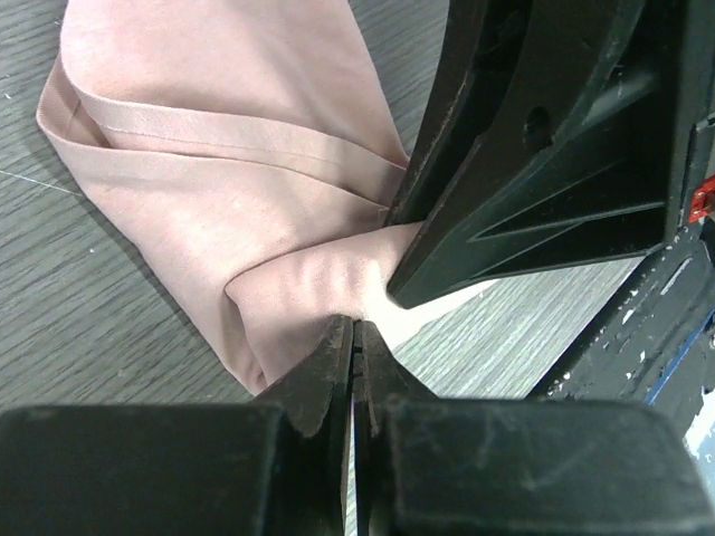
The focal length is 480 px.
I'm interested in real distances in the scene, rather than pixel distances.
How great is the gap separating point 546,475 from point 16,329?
138 mm

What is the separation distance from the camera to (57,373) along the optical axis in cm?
13.0

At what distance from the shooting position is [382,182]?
0.520ft

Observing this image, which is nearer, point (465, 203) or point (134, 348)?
point (465, 203)

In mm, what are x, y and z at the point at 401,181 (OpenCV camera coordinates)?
(15, -29, 161)

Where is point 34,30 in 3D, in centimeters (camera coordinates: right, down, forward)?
(-8.4, -6.2, 12.4)

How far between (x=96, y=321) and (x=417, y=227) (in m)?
0.098

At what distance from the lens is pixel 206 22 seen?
0.137m

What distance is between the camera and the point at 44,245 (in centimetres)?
12.7

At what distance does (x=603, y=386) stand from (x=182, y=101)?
243 millimetres

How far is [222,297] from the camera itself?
0.467 ft

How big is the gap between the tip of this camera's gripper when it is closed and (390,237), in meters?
0.031

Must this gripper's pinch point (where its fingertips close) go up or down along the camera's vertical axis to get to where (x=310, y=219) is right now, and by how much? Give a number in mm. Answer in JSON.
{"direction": "up", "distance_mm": 34}

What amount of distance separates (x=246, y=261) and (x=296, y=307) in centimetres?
2.0

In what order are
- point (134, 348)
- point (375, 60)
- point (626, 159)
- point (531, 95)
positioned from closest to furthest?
point (531, 95) → point (626, 159) → point (134, 348) → point (375, 60)

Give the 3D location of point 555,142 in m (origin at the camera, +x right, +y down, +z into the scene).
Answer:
(0.038, -0.024, 0.091)

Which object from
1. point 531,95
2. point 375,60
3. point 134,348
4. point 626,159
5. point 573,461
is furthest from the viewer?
point 375,60

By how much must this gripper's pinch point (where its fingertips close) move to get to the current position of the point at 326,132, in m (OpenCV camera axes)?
(-0.007, -0.061, 0.000)

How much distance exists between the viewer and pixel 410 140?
18.6 centimetres

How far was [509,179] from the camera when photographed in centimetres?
10.4

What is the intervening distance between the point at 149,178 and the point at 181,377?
0.060m

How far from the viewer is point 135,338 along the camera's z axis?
0.139 m

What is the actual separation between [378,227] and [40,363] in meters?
0.105

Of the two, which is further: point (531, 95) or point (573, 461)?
point (531, 95)

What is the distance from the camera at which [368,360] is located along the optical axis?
0.104 metres

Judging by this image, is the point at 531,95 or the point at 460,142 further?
the point at 460,142

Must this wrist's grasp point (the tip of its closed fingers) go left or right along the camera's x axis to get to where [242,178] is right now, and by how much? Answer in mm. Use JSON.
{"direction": "left", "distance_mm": 31}
